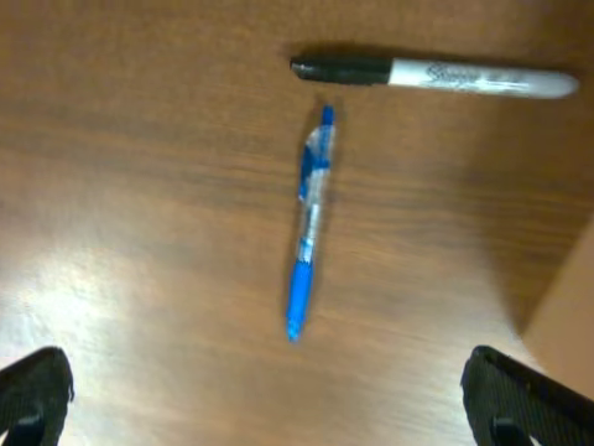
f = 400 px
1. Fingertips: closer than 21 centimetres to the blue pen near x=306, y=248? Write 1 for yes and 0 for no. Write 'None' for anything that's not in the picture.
1
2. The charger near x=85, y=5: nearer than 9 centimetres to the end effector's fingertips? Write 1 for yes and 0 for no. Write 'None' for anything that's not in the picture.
None
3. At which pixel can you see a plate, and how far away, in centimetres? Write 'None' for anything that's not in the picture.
None
